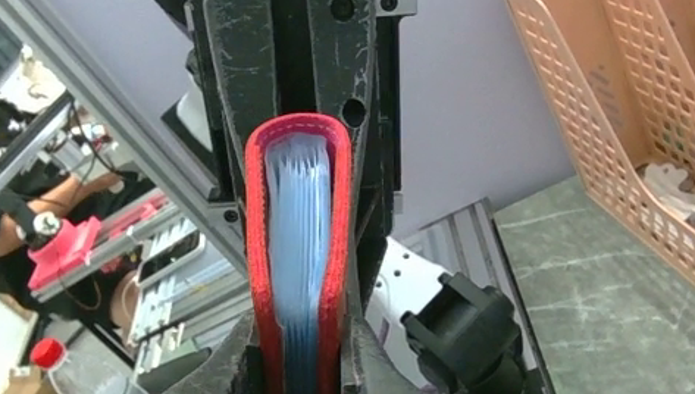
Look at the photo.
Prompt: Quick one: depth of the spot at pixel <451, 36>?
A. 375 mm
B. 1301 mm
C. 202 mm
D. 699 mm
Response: D. 699 mm

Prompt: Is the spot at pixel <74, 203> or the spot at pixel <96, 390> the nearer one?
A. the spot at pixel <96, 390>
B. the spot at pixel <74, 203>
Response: A. the spot at pixel <96, 390>

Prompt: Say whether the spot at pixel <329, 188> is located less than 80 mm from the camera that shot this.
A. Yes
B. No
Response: B. No

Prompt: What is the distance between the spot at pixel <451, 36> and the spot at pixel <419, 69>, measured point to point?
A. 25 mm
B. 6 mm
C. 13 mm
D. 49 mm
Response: D. 49 mm

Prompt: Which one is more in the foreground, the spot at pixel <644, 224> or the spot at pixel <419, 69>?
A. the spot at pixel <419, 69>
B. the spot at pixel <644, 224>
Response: B. the spot at pixel <644, 224>

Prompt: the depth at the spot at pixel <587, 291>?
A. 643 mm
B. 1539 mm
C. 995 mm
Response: A. 643 mm

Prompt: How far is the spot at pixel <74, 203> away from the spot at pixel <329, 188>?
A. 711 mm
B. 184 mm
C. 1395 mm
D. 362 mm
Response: C. 1395 mm

